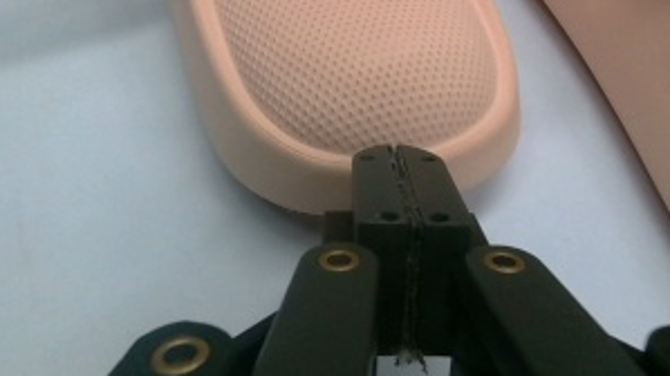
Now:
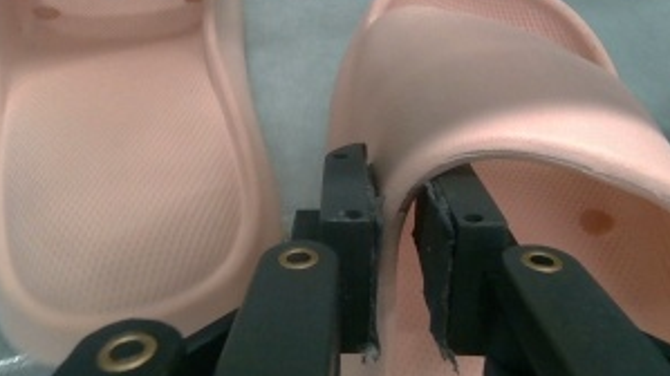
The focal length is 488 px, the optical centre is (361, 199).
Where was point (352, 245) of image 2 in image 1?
on the gripper
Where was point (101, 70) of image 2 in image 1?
out of view
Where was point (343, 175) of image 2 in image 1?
on the gripper
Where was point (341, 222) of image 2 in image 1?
on the gripper
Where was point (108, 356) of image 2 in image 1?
on the gripper
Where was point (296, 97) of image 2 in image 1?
out of view
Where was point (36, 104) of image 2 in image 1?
out of view
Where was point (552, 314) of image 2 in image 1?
on the gripper
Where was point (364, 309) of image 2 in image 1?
on the gripper
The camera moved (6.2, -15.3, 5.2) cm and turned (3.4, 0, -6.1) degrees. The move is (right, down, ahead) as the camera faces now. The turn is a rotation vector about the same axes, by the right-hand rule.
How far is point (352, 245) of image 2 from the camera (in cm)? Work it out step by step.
Match in image 1: it moves with the camera, so can't triangulate
Estimated depth ≈ 8.3 cm
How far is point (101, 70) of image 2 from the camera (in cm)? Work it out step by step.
Match in image 1: out of view, so can't triangulate
Estimated depth ≈ 18.6 cm
